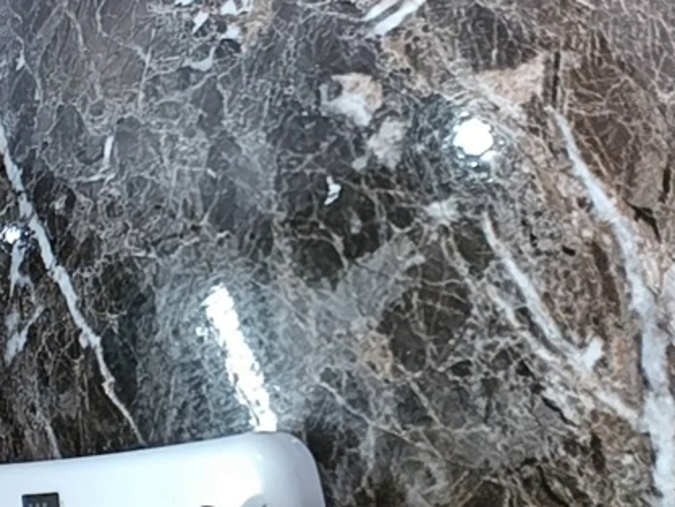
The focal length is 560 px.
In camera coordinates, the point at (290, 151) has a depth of 12.7cm.
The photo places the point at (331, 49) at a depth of 12.8cm.
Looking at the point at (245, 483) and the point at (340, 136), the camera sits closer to the point at (245, 483).
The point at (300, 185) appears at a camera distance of 12.4cm.
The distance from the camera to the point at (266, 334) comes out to 12.0cm.
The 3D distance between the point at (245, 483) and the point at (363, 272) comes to 4.7cm.
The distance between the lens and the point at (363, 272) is 11.3cm.
